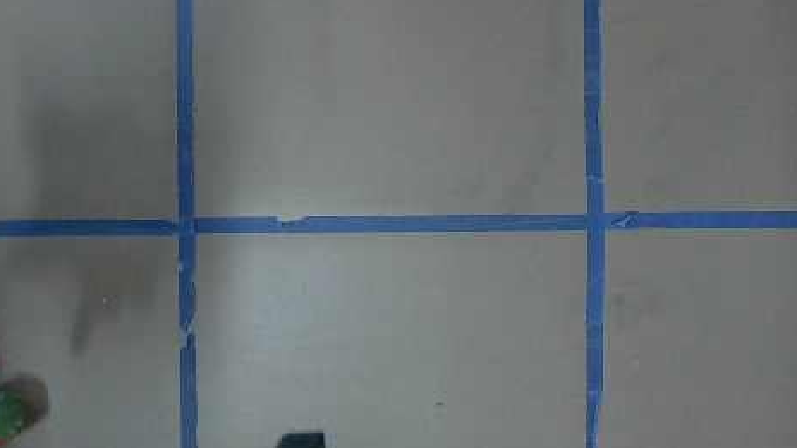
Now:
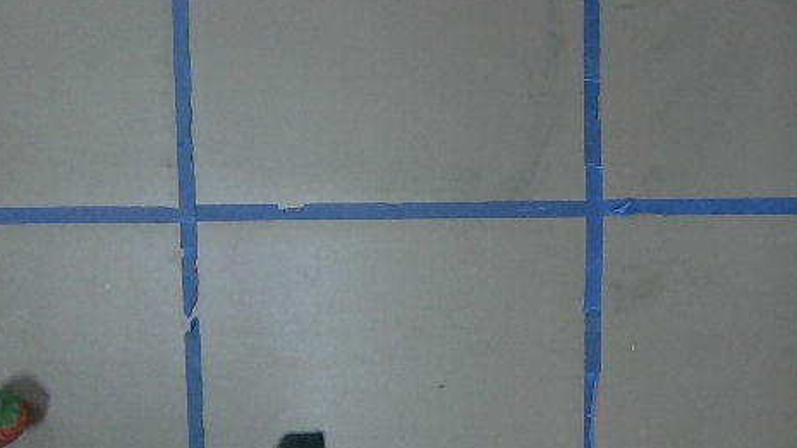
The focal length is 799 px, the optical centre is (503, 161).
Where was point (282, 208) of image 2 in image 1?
[281, 221]
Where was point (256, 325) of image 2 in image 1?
[253, 340]
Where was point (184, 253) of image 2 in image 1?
[182, 266]
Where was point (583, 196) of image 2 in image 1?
[584, 209]
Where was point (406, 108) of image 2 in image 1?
[407, 121]
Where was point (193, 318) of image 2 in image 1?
[189, 333]
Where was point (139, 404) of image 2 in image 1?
[133, 421]
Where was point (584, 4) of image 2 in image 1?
[584, 18]
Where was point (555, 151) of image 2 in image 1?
[556, 164]
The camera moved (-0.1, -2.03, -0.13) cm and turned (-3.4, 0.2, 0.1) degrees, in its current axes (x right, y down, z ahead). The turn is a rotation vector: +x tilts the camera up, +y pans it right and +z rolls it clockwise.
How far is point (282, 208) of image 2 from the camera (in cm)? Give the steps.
Match in image 1: (281, 221)
Lens distortion: small
Corrected for the turn = (281, 221) rotated by (3.4, -0.2, -0.1) degrees = (279, 174)
Disparity in y = 174 - 208 = -34 px
Pixels from centre = 174 - 161 = 13 px
Depth = (focal length * move down - pixels from centre * move ahead) / disparity = (799 * (-2.03) - 13 * (-0.13)) / (-34) = (-1621.97 - (-1.69)) / (-34) = -1620.28 / (-34) = 47.7 cm
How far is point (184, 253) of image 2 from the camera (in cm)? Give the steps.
Match in image 1: (182, 266)
Lens distortion: small
Corrected for the turn = (182, 266) rotated by (3.4, -0.2, -0.1) degrees = (181, 219)
Disparity in y = 219 - 253 = -34 px
Pixels from centre = 219 - 161 = 58 px
Depth = (focal length * move down - pixels from centre * move ahead) / disparity = (799 * (-2.03) - 58 * (-0.13)) / (-34) = (-1621.97 - (-7.54)) / (-34) = -1614.43 / (-34) = 47.5 cm
